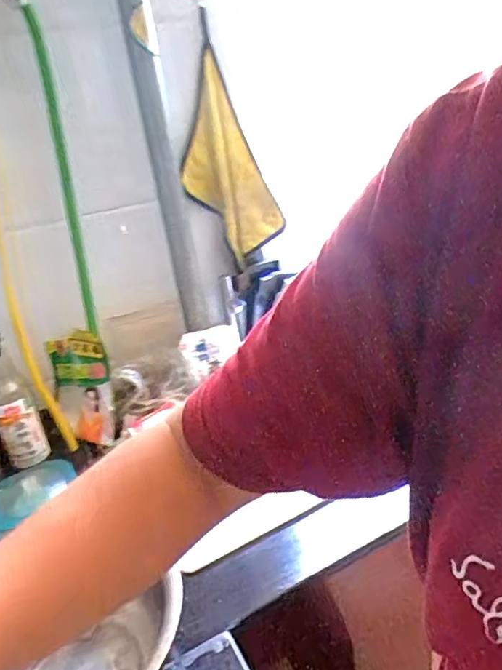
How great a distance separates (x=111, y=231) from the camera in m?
1.060

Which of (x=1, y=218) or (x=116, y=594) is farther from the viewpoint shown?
(x=1, y=218)

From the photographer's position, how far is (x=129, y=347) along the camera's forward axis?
1.083m

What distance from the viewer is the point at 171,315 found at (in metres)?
1.084

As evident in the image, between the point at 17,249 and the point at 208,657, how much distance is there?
2.398 feet

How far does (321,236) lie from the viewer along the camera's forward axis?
114.8 cm

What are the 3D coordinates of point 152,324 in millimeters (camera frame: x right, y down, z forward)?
(-200, -21, 1069)

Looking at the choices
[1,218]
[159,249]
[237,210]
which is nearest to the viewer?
[1,218]

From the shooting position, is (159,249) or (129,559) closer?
(129,559)

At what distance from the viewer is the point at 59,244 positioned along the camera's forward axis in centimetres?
99.2

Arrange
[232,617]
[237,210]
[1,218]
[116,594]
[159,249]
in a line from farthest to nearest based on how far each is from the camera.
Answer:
1. [159,249]
2. [237,210]
3. [1,218]
4. [232,617]
5. [116,594]

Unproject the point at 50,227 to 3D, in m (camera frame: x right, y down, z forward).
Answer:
(-0.362, -0.194, 0.946)

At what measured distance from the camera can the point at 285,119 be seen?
0.988 metres

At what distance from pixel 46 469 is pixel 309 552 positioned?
0.430m

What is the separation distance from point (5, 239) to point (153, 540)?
2.541ft

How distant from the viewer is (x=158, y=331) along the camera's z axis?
1089 millimetres

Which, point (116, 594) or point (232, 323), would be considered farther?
point (232, 323)

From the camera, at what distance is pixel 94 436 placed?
985mm

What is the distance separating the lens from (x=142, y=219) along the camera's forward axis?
106.0cm

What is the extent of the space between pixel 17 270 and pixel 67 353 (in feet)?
0.591

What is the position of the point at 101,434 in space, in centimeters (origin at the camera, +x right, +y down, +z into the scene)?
(-27.7, 18.4, 97.5)

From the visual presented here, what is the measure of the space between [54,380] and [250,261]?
17.91 inches

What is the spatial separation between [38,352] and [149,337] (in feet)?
0.710
